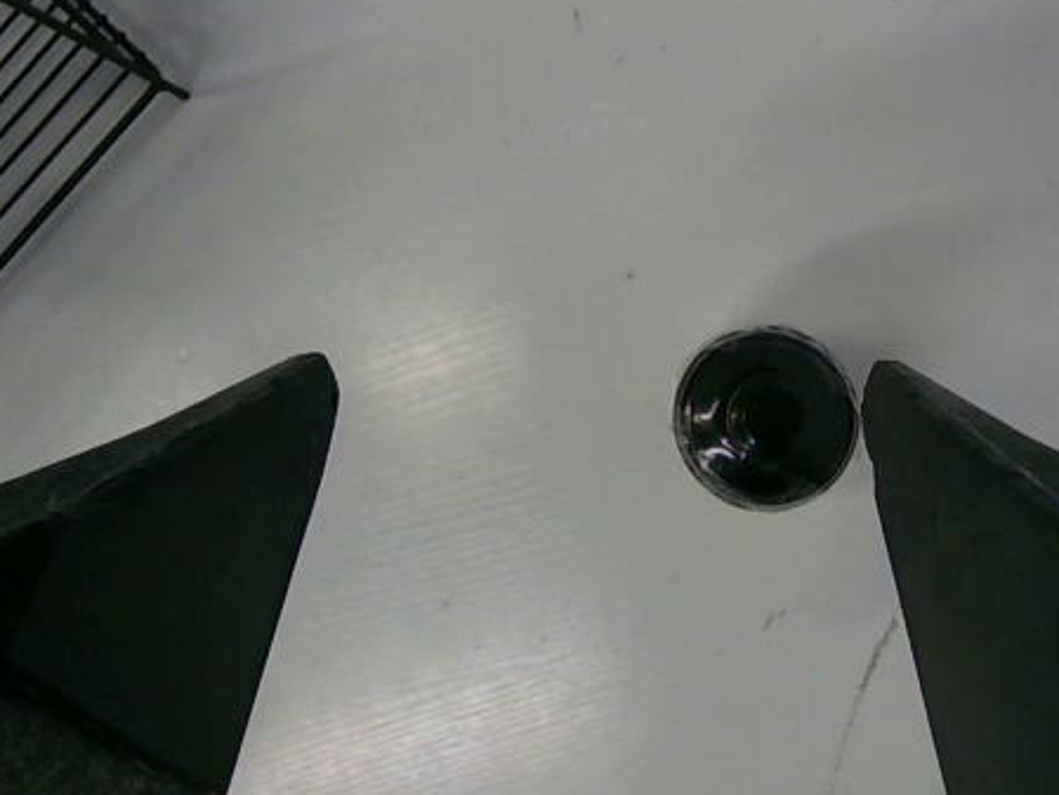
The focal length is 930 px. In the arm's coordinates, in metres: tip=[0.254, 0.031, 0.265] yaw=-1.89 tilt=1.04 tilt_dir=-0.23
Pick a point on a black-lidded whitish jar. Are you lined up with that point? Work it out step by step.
Black-lidded whitish jar: pixel (765, 416)
Where the gripper would land if it went straight down: (684, 399)
Offset right in the picture: about 0.025 m
Offset up in the picture: about -0.005 m
Picture right, in the arm's axes = (cos(yaw), sin(yaw)) = (cos(-1.89), sin(-1.89)) = (-0.314, -0.949)
Picture up, in the arm's axes = (-sin(yaw), cos(yaw)) = (0.949, -0.314)
Move = offset right * picture right + offset up * picture up = 0.025 * (-0.314, -0.949) + (-0.005) * (0.949, -0.314) = (-0.013, -0.022) m
New position = tip + move = (0.254, 0.031) + (-0.013, -0.022) = (0.241, 0.009) m
Distance to move = sqrt((-0.013)^2 + (-0.022)^2) = 0.026 m
Lined up (within 0.02 m)? 0.026 >= 0.02, so no
